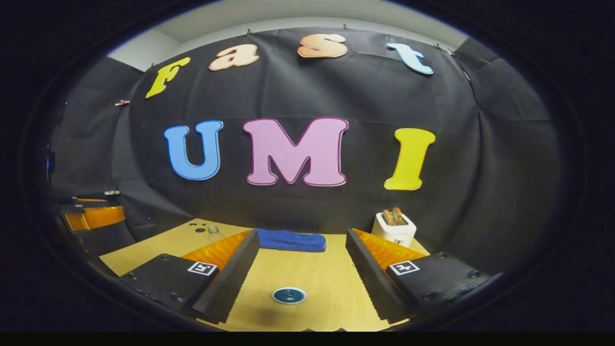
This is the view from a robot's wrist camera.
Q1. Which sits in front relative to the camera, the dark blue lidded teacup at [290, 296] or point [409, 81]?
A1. Pretty sure it's the dark blue lidded teacup at [290, 296].

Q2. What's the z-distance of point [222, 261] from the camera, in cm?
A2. Maybe 7.8 centimeters.

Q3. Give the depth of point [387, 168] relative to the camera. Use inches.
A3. Approximately 22.1 inches.

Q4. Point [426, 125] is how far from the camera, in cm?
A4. The camera is 49.6 centimeters from point [426, 125].

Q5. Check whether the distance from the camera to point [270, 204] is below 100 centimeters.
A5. yes

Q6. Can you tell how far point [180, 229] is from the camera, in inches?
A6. 25.2 inches.

